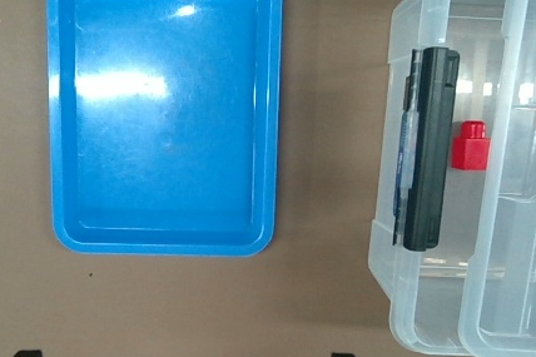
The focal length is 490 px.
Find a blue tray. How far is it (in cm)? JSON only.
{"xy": [164, 49], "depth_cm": 57.4}
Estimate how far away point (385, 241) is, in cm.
55.2
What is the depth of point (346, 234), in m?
0.61
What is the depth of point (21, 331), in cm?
62.9
